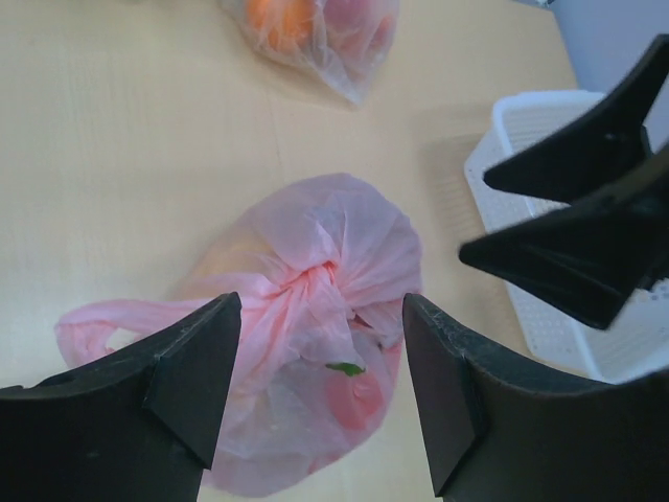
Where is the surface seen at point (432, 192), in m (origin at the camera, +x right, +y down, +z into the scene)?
(0.121, -0.081, 0.521)

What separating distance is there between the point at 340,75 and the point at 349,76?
1.5cm

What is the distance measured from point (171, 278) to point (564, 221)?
31.2cm

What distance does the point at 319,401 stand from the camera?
0.947 feet

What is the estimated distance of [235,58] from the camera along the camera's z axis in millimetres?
448

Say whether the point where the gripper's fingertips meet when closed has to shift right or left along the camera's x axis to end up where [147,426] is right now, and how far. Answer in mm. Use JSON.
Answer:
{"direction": "left", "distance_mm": 31}

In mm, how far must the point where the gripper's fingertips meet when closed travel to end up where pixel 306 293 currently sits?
103

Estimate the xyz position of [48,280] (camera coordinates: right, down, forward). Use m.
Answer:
(-0.232, 0.019, 0.325)

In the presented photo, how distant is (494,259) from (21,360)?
34.3 cm

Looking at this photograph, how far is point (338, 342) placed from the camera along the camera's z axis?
0.854 ft

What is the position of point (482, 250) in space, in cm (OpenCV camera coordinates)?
(7.5, -0.3, 21.1)

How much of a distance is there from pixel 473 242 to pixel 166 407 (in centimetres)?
17.0

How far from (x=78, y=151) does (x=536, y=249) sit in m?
0.37

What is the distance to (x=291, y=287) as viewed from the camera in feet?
0.83

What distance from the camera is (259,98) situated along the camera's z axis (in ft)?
1.47

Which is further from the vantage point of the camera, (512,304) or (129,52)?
(512,304)

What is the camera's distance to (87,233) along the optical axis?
0.34 metres

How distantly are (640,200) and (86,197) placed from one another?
0.39 meters

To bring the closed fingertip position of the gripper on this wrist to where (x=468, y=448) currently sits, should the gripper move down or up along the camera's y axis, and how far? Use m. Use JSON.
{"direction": "down", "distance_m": 0.022}

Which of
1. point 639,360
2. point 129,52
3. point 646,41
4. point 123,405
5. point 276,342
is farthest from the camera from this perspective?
point 646,41

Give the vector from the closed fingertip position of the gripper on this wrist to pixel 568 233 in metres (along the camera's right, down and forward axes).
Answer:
(0.111, -0.027, 0.035)

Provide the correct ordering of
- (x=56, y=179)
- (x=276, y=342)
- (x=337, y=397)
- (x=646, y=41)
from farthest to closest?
(x=646, y=41) > (x=56, y=179) > (x=337, y=397) > (x=276, y=342)

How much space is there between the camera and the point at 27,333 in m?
0.31

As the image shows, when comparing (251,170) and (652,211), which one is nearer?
(652,211)

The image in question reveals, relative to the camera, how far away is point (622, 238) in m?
0.17

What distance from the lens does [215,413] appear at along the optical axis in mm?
121
